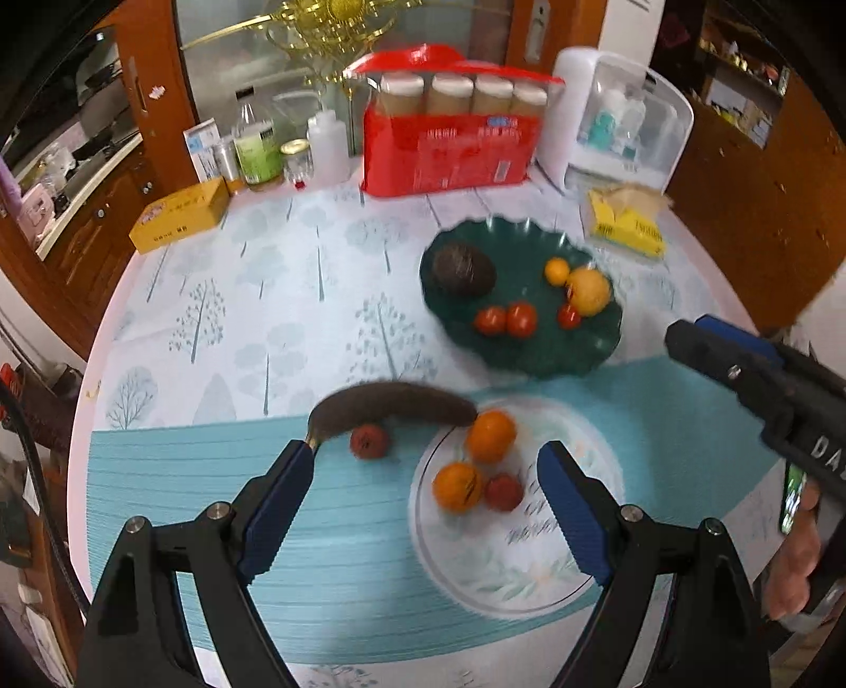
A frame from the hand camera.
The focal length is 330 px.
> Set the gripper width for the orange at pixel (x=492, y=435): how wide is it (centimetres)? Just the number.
3.4
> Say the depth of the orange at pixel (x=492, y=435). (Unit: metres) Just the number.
0.236
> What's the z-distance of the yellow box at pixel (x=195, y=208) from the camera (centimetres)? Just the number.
37.8
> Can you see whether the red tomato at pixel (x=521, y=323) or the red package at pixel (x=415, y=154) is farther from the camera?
red package
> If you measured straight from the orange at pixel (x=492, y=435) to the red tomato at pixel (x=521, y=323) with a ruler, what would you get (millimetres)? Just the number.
124
